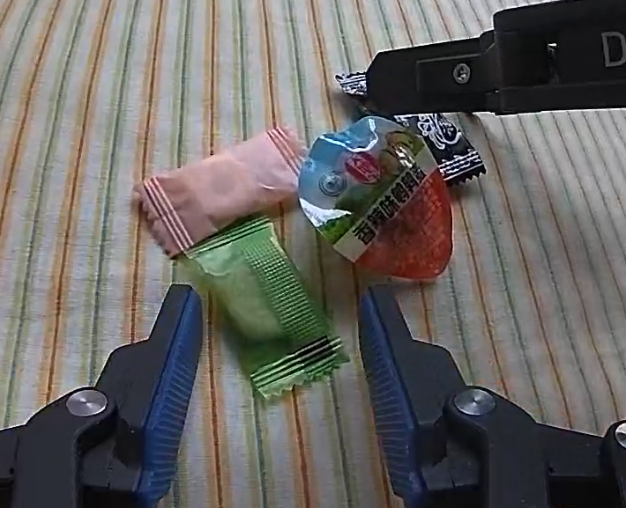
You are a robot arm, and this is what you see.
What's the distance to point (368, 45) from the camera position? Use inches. About 7.4 inches
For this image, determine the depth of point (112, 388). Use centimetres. About 8.6 centimetres
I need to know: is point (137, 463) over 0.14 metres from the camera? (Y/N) N
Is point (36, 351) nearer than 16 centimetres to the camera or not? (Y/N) Y
